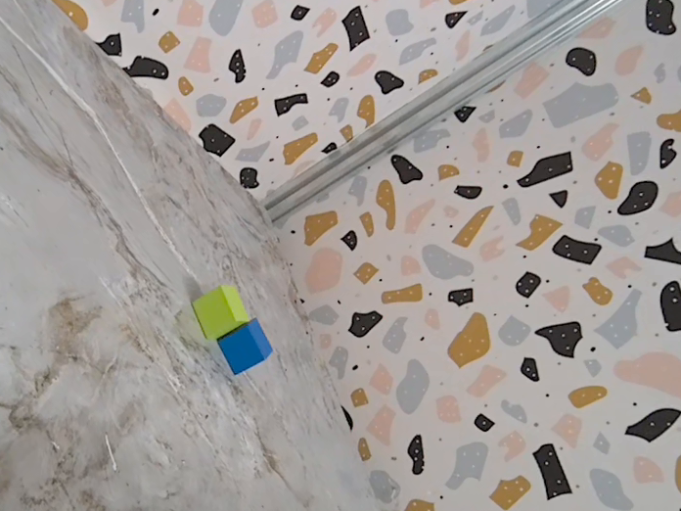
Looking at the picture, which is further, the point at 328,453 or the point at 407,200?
the point at 407,200

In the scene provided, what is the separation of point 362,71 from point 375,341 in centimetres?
30.8

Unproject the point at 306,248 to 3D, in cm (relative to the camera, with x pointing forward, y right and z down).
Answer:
(95.3, -5.5, -0.6)

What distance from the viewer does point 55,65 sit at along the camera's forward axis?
48.5cm

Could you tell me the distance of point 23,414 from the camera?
266 millimetres

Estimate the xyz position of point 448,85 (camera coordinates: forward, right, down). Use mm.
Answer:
(930, 119, -192)

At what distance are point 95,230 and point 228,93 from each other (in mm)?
400

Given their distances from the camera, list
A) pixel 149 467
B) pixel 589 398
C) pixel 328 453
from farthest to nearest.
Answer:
pixel 589 398 → pixel 328 453 → pixel 149 467

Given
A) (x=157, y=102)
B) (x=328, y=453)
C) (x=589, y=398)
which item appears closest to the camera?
(x=328, y=453)

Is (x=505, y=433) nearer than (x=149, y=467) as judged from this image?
No

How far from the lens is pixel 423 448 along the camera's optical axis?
0.82 meters

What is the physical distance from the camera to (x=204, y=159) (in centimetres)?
75.4

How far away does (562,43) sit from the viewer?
3.048ft

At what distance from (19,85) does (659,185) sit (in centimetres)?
69.4

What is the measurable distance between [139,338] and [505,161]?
2.010ft

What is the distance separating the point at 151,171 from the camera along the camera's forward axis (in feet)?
1.88

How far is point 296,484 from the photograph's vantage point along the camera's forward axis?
542 millimetres

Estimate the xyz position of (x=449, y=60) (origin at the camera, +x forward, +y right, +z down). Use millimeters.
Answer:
(912, 116, -216)

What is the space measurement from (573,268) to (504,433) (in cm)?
19.0

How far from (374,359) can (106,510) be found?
603 mm

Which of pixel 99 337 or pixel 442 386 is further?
pixel 442 386

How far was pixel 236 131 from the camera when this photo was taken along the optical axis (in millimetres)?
836

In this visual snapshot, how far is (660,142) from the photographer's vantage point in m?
0.87
